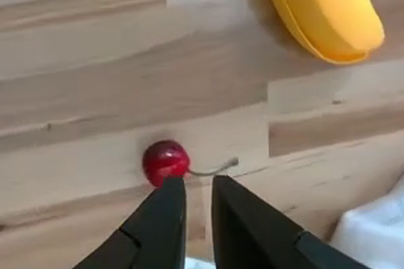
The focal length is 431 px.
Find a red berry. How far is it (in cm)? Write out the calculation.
Pixel: (163, 162)
Endpoints: (143, 171), (186, 151)
Size in the image = √((186 − 143)² + (171 − 151)²) = 47 px
True size ≈ 2.4 cm
Distance from the camera = focal length × true size ÷ size in the image = 431 × 2.4 ÷ 47 = 22.0 cm
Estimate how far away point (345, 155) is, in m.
0.252
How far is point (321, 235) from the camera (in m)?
0.271
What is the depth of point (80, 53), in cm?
20.0
